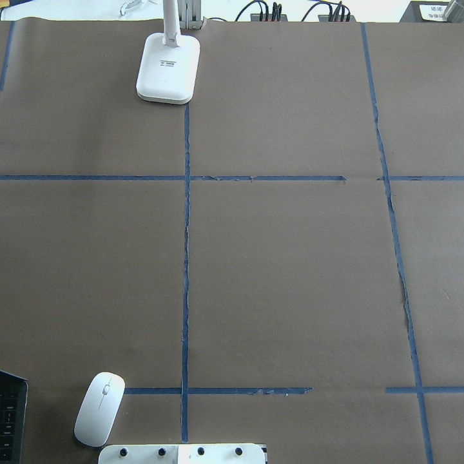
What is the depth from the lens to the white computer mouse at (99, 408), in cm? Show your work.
True span ≈ 5.7 cm
Opposite edges: (82, 402), (116, 414)
Span in the image = √((116 - 82)² + (414 - 402)²) = 36 px
Focal length ≈ 450 px
Depth = focal length · true span / span in the image = 450 · 5.7 / 36 = 71.2 cm
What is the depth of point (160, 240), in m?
0.852
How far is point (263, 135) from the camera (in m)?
0.935
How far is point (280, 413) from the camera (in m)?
0.745
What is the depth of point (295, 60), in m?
1.003
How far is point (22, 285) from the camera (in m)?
0.820
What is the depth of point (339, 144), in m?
0.932
